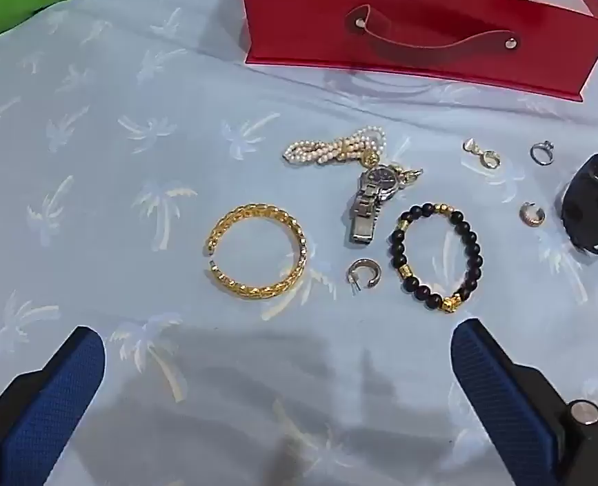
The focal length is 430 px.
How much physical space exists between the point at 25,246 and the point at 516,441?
292 millimetres

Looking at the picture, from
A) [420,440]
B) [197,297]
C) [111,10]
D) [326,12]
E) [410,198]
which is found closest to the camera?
[420,440]

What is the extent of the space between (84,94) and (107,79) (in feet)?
0.090

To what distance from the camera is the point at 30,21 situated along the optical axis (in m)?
0.436

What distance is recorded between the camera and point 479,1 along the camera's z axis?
0.883 ft

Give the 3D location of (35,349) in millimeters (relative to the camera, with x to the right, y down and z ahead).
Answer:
(-152, 67, 210)

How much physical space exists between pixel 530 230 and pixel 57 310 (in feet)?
0.998

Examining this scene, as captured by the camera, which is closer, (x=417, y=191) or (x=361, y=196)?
(x=361, y=196)

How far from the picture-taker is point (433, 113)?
1.027 feet

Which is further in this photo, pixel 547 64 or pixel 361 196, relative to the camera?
pixel 547 64

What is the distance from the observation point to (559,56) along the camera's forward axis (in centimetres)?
29.6

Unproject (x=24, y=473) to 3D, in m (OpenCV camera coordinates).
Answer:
(-0.053, 0.048, 0.062)

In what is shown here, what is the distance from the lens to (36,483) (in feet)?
0.214

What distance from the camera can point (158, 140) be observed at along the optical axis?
29.9 centimetres

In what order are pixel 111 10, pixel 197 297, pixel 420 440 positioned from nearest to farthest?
pixel 420 440 < pixel 197 297 < pixel 111 10

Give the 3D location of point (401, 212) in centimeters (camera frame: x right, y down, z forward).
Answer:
(6.5, -1.8, 26.3)

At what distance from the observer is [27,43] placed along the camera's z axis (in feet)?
1.309

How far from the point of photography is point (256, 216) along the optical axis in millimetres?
261

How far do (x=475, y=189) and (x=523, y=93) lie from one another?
144mm

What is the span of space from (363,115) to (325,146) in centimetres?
5.5

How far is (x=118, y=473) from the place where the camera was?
0.177 metres

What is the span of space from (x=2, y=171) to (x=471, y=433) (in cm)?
37.8
